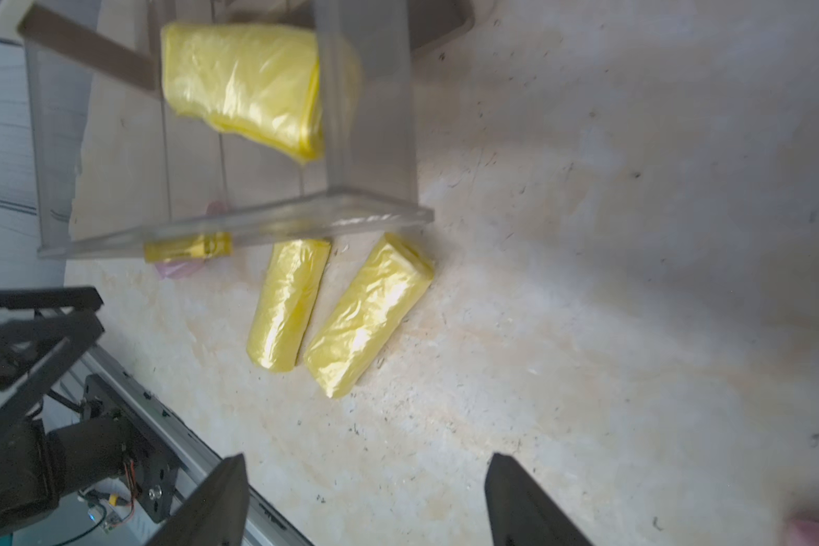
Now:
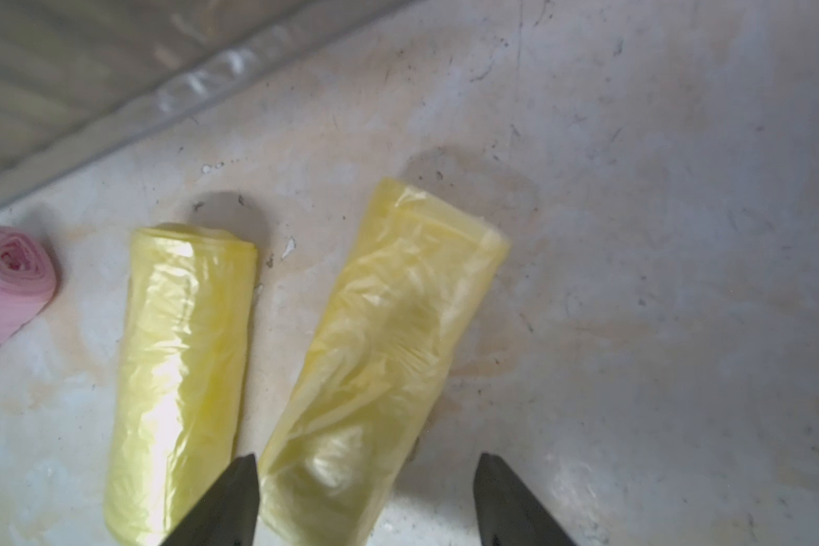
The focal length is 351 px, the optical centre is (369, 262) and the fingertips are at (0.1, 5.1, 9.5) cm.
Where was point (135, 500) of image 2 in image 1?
[260, 343]
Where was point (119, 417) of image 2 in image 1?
[258, 307]
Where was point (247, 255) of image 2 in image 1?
[325, 248]
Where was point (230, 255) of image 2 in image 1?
[316, 248]
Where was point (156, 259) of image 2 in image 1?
[285, 244]
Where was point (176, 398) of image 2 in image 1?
[283, 306]
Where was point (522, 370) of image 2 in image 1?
[437, 340]
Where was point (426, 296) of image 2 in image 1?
[387, 291]
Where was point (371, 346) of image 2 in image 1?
[361, 305]
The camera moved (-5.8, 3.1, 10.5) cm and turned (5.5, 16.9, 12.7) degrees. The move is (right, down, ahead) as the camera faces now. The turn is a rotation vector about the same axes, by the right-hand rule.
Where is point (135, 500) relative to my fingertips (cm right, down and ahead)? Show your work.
Match in image 1: (260, 343)
Lens distortion: small
With the camera's turn undone = (260, 343) rotated by (-5.5, -16.9, -12.7) degrees = (156, 433)
Parallax in y = 433 - 500 = -67 px
Pixels from centre = 433 - 262 = 171 px
Depth = (focal length × move down - pixels from centre × move ahead) / parallax = (351 × 3.1 - 171 × 10.5) / (-67) = (1088.1 - 1795.5) / (-67) = -707.4 / (-67) = 10.6 cm
Right of the camera ≈ -7.1 cm
Down from the camera ≈ 6.7 cm
From the fingertips = (right, down, depth) - fingertips = (-7.1, 6.7, 10.6) - (0.1, 5.1, 9.5) = (-7.2, 1.6, 1.1) cm
Between the fingers? no
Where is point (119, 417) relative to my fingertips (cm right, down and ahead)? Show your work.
Match in image 1: (258, 307)
Lens distortion: small
With the camera's turn undone = (258, 307) rotated by (-5.5, -16.9, -12.7) degrees = (145, 392)
Parallax in x = 145 - 119 = 26 px
Pixels from centre = 145 - 369 = -224 px
Depth = (focal length × move right - pixels from centre × move ahead) / parallax = (351 × (-5.8) - (-224) × 10.5) / 26 = (-2035.8 - (-2352)) / 26 = 316.2 / 26 = 12.2 cm
Right of the camera ≈ -8.7 cm
Down from the camera ≈ 5.0 cm
From the fingertips = (right, down, depth) - fingertips = (-8.7, 5.0, 12.2) - (0.1, 5.1, 9.5) = (-8.8, -0.1, 2.7) cm
Between the fingers? no
